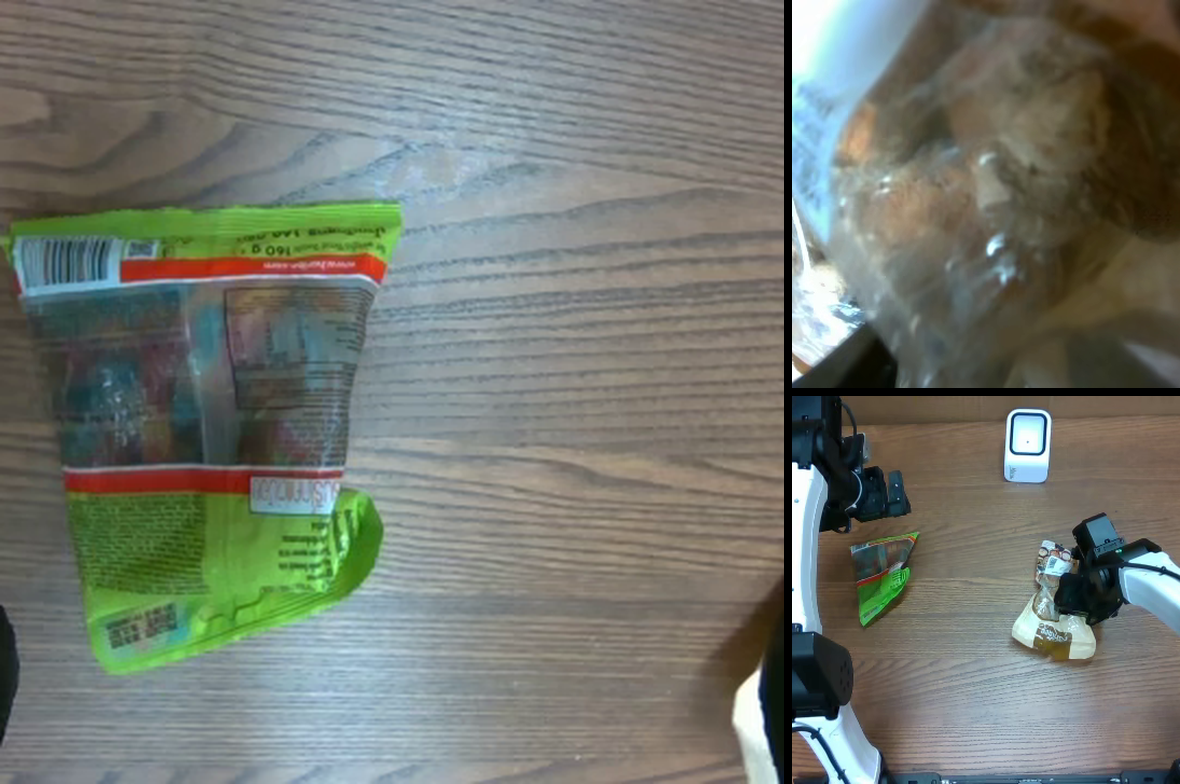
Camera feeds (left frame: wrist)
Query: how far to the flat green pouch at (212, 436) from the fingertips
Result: 16.5 cm
